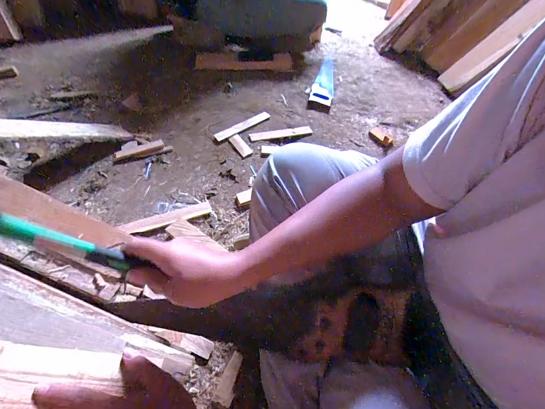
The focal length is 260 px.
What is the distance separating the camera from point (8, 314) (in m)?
0.34

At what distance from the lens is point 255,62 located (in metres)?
1.04

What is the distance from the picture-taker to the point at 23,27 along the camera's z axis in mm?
1073

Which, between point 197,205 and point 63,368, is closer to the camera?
point 63,368

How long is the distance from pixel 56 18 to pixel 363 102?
1.30 meters

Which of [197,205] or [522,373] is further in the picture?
[197,205]

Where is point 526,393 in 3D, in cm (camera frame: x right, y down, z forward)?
(22.0, 16.4, 22.4)

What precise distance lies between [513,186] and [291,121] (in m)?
0.75

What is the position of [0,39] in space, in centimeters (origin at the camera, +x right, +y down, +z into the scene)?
(-111.6, -67.8, 105.2)

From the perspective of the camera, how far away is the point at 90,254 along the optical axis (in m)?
0.29

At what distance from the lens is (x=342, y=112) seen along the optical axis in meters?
0.95

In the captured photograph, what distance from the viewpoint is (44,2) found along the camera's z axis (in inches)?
40.55

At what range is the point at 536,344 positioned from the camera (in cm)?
21.5

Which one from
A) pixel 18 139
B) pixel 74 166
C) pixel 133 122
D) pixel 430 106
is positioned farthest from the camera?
pixel 430 106

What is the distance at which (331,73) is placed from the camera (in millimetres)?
1090

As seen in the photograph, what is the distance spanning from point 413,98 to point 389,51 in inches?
14.44

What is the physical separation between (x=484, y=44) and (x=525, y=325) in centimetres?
116.3

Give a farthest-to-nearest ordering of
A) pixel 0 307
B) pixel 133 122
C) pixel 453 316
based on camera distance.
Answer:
pixel 133 122, pixel 0 307, pixel 453 316

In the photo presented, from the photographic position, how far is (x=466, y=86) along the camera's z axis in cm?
103.5

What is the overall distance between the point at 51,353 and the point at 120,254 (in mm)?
159

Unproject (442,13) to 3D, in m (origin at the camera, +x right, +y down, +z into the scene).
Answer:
(0.745, -0.838, 1.130)

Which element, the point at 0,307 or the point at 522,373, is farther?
the point at 0,307

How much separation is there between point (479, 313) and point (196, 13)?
915mm
